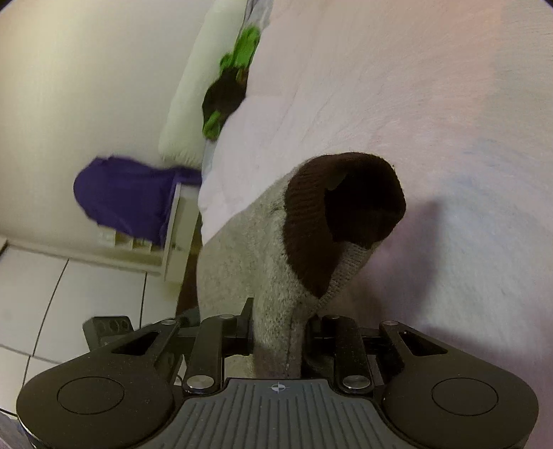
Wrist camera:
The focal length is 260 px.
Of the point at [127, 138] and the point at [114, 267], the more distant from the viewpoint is the point at [114, 267].
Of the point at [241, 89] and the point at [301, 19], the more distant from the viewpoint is the point at [241, 89].
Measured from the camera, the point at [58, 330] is 1.14 metres away.
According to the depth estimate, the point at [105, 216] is 1.40 metres from the camera.
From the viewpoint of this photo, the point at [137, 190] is 1.47 metres away.
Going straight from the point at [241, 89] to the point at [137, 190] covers 1.05 metres.
